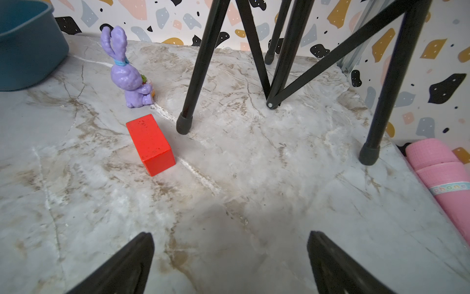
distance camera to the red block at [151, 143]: 16.4 centimeters
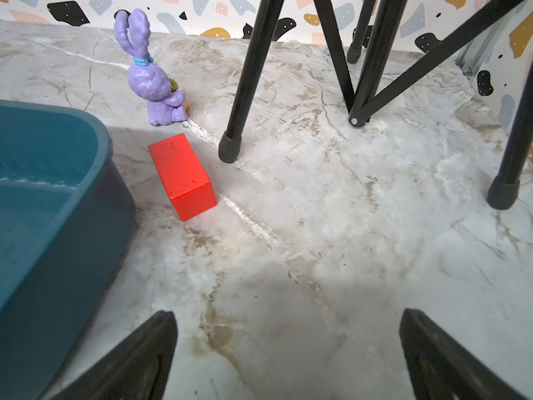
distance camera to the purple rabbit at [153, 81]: 20.7 centimeters
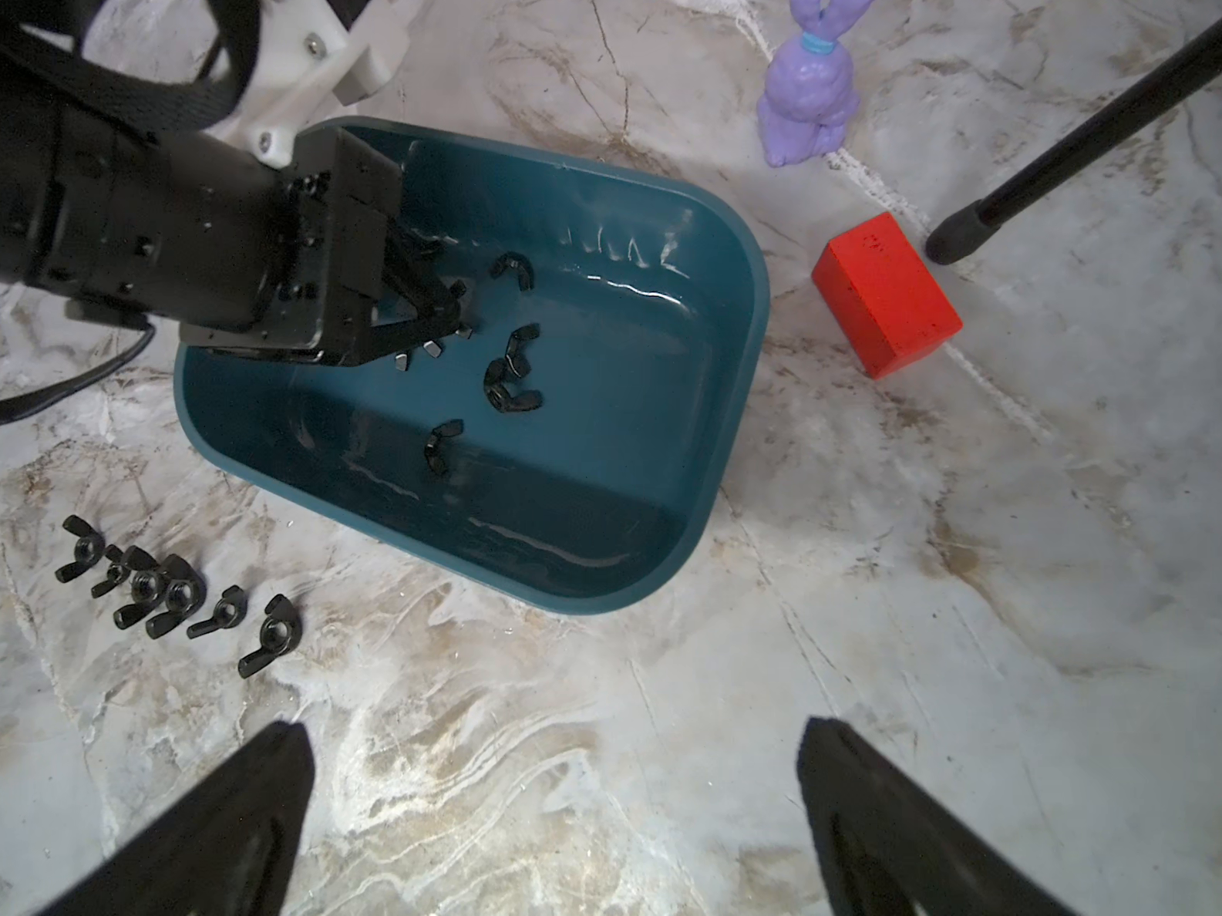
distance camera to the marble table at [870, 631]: 22.0 centimeters
